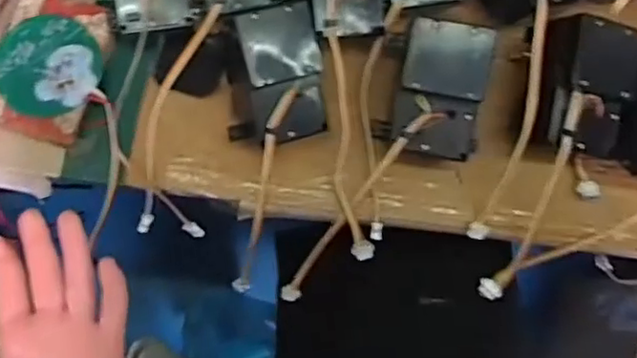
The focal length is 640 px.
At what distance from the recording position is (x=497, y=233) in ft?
1.753

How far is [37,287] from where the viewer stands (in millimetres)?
394

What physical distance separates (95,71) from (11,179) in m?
0.111

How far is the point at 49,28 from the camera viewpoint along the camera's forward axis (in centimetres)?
48.5

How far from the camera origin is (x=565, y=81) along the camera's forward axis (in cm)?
50.2

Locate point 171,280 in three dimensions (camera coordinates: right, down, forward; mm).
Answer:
(-291, 195, 1247)

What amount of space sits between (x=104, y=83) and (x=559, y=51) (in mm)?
351

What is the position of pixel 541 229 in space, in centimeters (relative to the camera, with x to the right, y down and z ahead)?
(16.6, 3.5, 52.5)

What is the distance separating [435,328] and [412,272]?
65 millimetres

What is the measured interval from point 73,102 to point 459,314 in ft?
1.577

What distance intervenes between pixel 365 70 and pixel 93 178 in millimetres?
236

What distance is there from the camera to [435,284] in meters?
0.749

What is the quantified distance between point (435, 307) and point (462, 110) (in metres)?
0.324

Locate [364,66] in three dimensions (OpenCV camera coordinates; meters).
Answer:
(0.035, -0.093, 0.522)

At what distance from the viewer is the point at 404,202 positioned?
1.761ft

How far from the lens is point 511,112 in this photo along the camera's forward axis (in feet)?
1.785

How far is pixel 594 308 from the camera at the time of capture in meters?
1.027

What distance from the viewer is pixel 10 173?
1.585 ft
